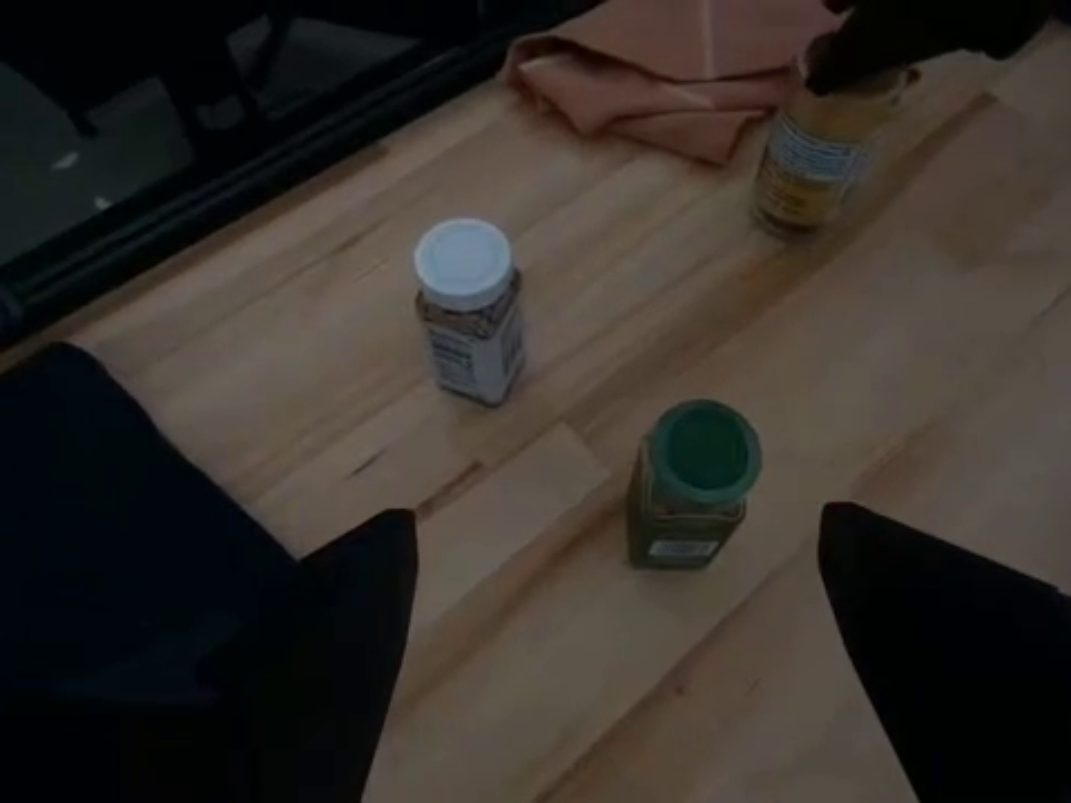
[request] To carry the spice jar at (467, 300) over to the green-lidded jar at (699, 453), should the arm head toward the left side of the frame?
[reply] no
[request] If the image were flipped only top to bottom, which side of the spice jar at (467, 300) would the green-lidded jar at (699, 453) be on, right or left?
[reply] right
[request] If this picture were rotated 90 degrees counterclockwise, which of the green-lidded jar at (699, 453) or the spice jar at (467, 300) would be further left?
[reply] the spice jar
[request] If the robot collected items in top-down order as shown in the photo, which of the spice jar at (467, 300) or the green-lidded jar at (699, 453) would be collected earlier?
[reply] the spice jar
